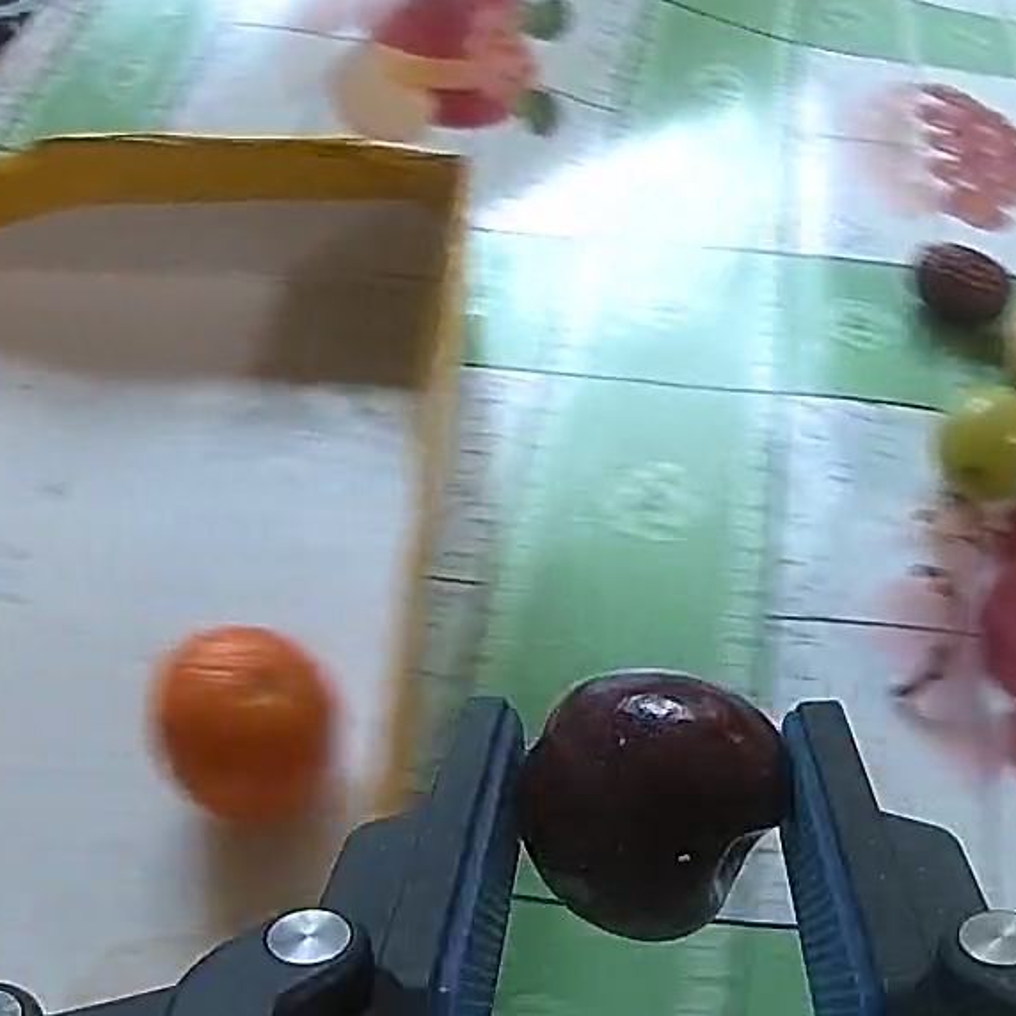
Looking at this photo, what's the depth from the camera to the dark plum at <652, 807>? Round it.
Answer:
about 10 cm
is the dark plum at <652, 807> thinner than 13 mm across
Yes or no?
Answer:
no
